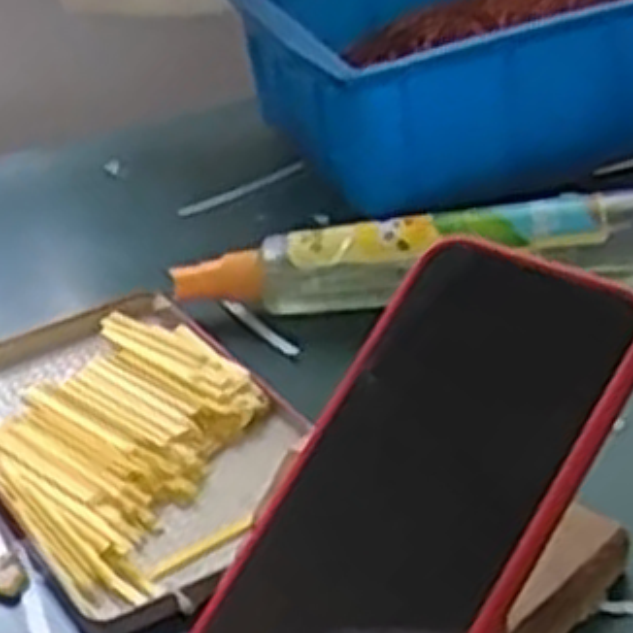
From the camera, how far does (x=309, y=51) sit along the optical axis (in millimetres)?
684

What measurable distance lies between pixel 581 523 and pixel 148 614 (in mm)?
147

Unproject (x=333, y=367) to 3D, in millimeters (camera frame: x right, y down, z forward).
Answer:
(7, 22, 606)

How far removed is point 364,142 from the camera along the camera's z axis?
68.7cm

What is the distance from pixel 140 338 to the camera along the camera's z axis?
2.008 feet

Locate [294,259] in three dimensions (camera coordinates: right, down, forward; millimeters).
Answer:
(-10, -25, 631)

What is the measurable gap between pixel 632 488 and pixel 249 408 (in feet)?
0.497

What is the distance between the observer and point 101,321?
62.8cm

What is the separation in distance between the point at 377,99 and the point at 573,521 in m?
0.265

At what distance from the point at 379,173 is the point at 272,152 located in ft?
0.397

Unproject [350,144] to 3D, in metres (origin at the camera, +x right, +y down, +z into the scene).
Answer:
(0.016, -0.084, 0.697)

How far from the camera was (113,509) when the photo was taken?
518 millimetres

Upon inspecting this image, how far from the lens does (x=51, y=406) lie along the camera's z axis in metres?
0.575

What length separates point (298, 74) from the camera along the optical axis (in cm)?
70.0

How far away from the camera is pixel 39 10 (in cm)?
103.2

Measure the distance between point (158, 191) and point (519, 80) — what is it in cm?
21.2

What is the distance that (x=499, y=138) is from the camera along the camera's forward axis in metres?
0.701
